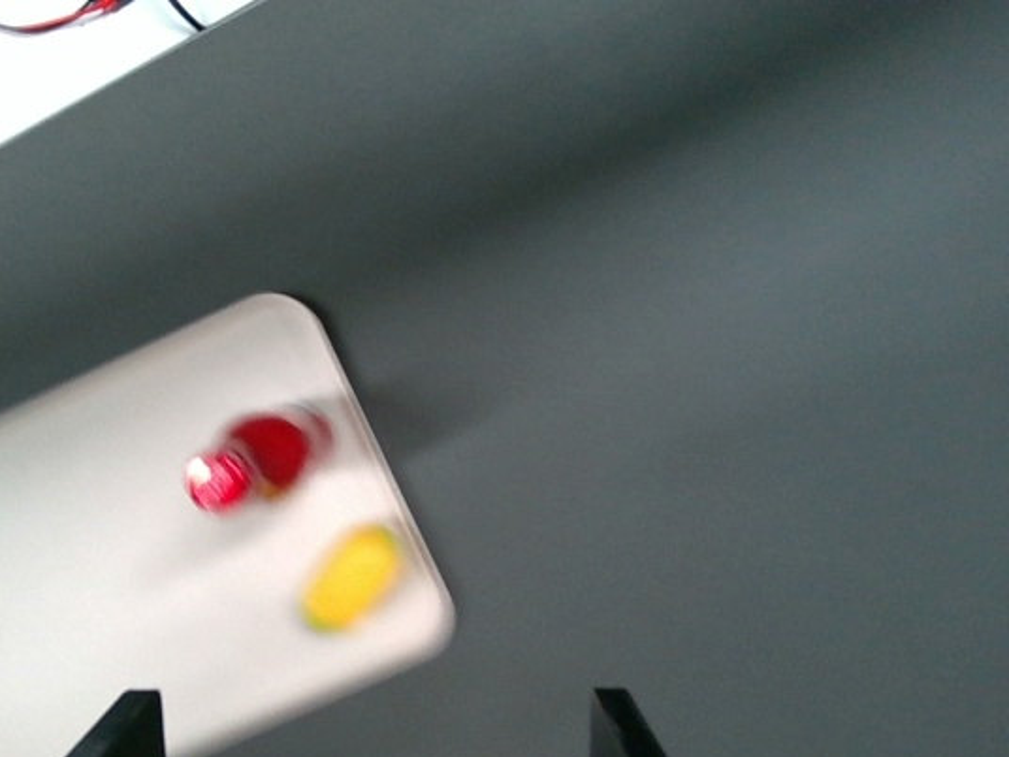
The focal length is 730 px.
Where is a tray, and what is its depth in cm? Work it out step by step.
Location: (51, 565)
Opposite edges: (56, 388), (223, 746)
Apparent size = √((223 − 56)² + (746 − 388)²) = 395 px
True size ≈ 28.7 cm
Depth = focal length × true size ÷ apparent size = 730 × 28.7 ÷ 395 = 53.0 cm
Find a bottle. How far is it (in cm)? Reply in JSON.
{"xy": [251, 464], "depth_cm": 44.8}
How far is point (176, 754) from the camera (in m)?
0.537
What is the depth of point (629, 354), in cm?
50.8
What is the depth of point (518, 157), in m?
0.492
